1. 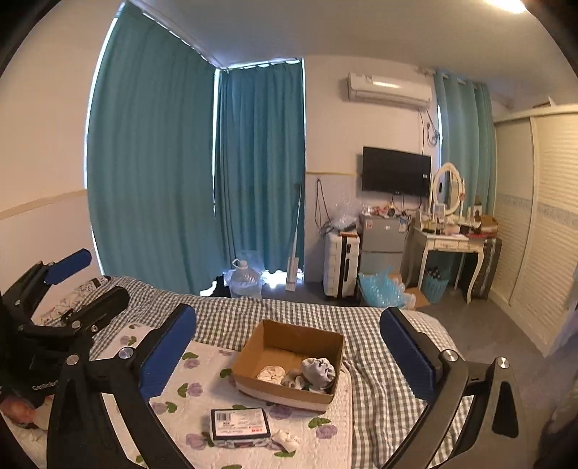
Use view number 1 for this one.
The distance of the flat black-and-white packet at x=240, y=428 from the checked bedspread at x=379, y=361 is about 0.39 m.
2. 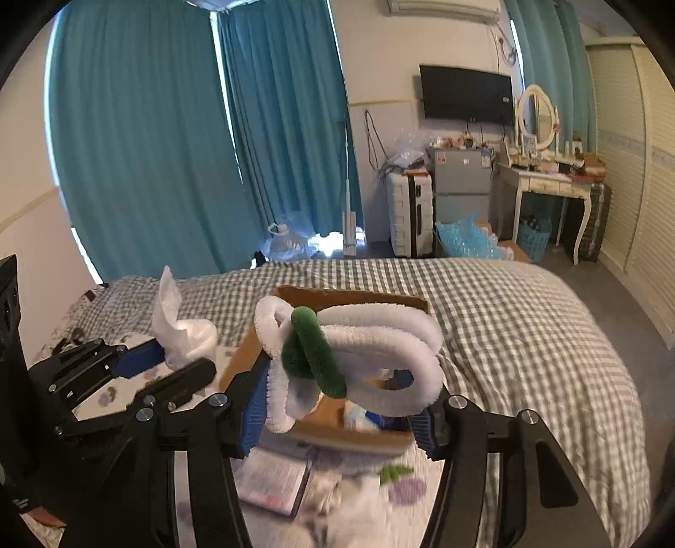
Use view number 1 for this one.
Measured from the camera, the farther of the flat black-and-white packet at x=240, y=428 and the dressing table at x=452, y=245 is the dressing table.
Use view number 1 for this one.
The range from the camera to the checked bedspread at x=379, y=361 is 0.50 m.
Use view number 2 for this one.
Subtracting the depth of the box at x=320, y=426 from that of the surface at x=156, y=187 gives 0.85 m.
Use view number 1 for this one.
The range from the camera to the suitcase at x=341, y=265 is 1.86 m.
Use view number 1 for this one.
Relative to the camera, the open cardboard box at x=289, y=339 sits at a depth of 0.55 m.
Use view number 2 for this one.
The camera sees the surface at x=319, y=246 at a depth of 2.18 m.
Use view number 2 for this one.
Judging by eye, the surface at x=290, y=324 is 0.10 m from the camera.
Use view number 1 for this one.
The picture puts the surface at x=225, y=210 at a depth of 2.29 m.
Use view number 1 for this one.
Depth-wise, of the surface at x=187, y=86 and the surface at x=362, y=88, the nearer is the surface at x=187, y=86.
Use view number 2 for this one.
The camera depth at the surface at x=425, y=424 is 0.07 m.
